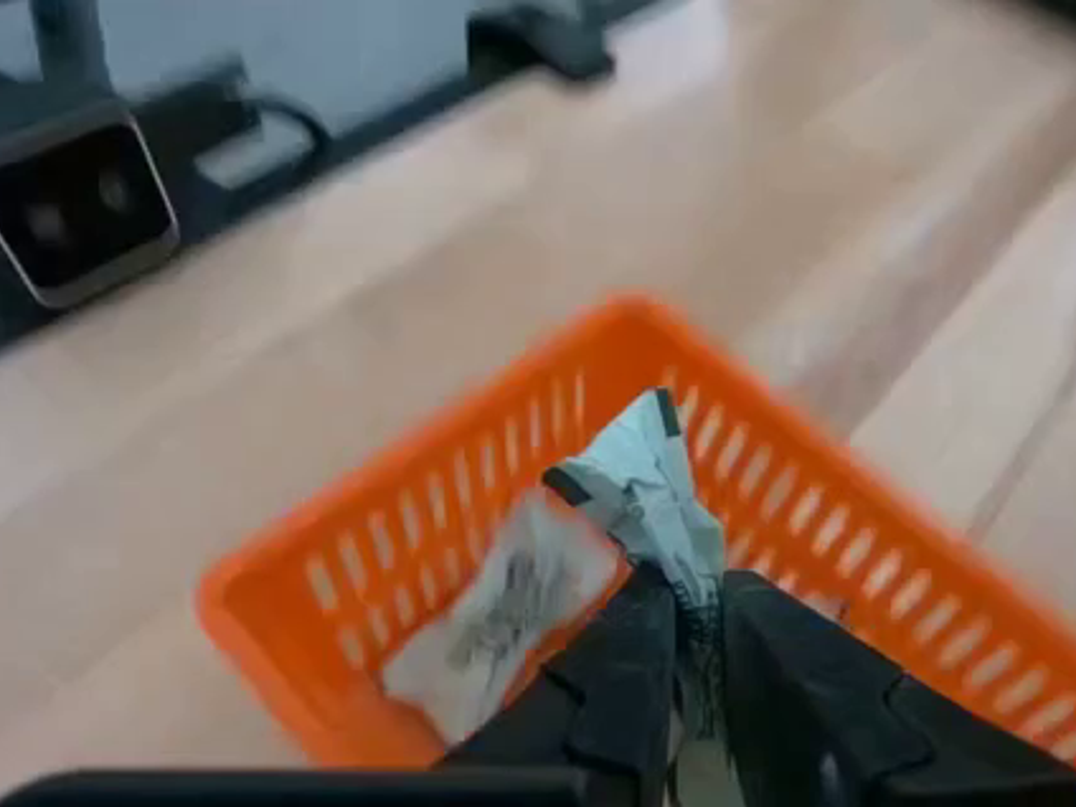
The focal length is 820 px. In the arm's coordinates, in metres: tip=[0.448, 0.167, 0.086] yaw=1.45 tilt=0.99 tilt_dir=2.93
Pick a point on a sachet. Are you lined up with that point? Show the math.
Sachet: at (633, 496)
Spot straight below the gripper: (597, 786)
Offset right in the image: about -0.009 m (as if seen from straight overhead; perspective puts the point's pixel right of the landing spot)
Offset up in the image: about 0.013 m
Image right, in the arm's axes = (cos(yaw), sin(yaw)) = (cos(1.45), sin(1.45)) = (0.121, 0.993)
Image up, in the arm's axes = (-sin(yaw), cos(yaw)) = (-0.993, 0.121)
Move = offset right * image right + offset up * image up = -0.009 * (0.121, 0.993) + 0.013 * (-0.993, 0.121) = (-0.014, -0.007) m
Goal = tip + move = (0.448, 0.167) + (-0.014, -0.007) = (0.434, 0.160) m
Length of the move = sqrt((-0.014)^2 + (-0.007)^2) = 0.016 m
Lined up (within 0.02 m)? 0.016 < 0.02, so yes
